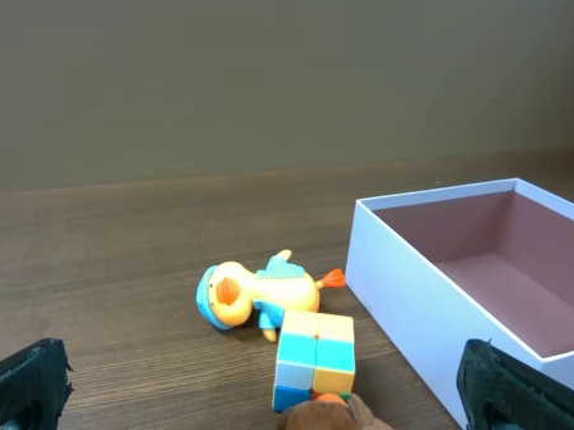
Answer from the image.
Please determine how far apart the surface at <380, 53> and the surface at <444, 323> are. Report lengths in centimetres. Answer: ~46.5 cm.
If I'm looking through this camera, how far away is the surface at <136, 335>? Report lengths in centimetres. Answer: ~33.2 cm.
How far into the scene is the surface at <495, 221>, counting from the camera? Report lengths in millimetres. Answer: ~442 mm.
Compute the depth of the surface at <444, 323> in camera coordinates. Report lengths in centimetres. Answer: ~27.6 cm.
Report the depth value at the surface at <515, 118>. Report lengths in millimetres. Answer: ~753 mm.
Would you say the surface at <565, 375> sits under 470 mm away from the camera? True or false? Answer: True.
